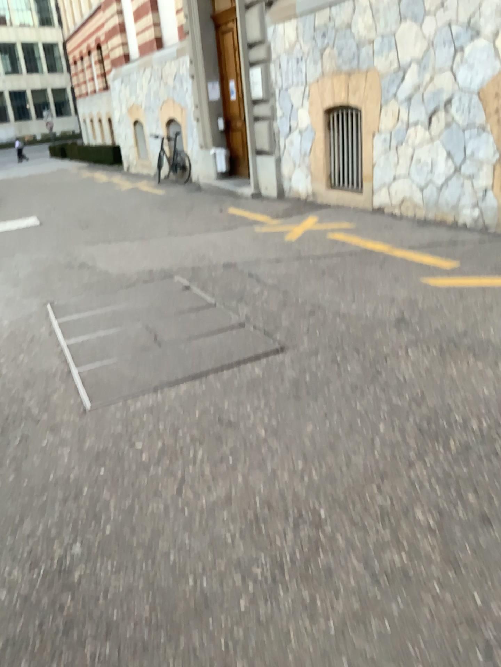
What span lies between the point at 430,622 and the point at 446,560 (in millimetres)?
226

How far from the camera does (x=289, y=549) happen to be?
178 centimetres

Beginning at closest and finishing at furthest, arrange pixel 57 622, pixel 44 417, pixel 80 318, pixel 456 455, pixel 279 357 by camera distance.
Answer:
pixel 57 622 → pixel 456 455 → pixel 44 417 → pixel 279 357 → pixel 80 318

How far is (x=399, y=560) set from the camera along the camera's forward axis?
168cm

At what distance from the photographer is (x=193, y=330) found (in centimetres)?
370

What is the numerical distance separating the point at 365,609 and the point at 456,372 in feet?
4.80

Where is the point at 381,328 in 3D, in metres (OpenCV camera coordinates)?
(0.79, 0.01, 3.34)

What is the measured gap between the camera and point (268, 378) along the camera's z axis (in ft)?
9.61

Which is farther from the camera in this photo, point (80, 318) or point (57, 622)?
point (80, 318)

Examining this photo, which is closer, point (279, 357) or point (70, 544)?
point (70, 544)

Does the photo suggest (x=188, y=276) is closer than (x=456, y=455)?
No

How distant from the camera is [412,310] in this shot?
3541mm

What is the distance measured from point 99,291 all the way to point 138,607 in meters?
3.49

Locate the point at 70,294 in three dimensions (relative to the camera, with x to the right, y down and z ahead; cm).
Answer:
(-155, -28, 484)

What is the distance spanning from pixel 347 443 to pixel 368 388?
0.47 meters

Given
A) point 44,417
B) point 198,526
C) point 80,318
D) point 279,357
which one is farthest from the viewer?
point 80,318

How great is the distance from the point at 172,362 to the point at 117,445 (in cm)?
84

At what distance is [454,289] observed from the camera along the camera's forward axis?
3.80 m

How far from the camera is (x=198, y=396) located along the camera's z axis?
2.84 m

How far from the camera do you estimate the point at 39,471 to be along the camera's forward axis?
2.41 meters

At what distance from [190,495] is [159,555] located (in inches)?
11.8

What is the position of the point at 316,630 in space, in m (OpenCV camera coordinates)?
(0.18, 0.82, 1.50)

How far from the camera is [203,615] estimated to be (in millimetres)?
1598
